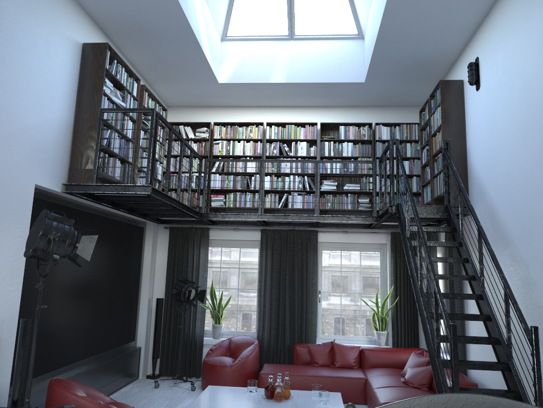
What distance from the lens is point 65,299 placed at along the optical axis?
17.2 feet

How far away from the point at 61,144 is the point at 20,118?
27.5 inches

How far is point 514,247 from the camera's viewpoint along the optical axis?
14.3 ft

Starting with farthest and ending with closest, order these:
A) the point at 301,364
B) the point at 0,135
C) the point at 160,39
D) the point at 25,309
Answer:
1. the point at 301,364
2. the point at 160,39
3. the point at 25,309
4. the point at 0,135

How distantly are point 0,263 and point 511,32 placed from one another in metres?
5.08

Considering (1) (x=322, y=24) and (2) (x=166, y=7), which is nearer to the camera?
(2) (x=166, y=7)

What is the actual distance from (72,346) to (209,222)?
2.84 meters

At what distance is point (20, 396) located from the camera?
12.8 feet

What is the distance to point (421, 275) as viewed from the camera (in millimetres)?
4448

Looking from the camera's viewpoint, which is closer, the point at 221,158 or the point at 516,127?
the point at 516,127

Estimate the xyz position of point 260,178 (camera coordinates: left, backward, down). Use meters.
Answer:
(0.17, -7.04, -0.10)

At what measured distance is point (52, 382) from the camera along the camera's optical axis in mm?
4028

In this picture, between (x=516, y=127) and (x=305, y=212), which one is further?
(x=305, y=212)

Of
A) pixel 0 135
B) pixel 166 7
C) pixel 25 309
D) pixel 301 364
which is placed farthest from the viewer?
pixel 301 364

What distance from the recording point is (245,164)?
7.80m

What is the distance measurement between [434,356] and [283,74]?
184 inches

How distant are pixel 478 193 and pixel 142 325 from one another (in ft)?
17.5

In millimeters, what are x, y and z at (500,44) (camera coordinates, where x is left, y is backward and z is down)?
(-2326, -4766, -1425)

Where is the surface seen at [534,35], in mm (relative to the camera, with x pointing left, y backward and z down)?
(-2258, -4029, -1282)

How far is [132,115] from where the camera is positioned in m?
6.07

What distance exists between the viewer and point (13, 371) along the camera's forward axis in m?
4.34

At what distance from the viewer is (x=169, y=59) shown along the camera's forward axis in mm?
6515

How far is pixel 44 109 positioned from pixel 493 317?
4587 mm
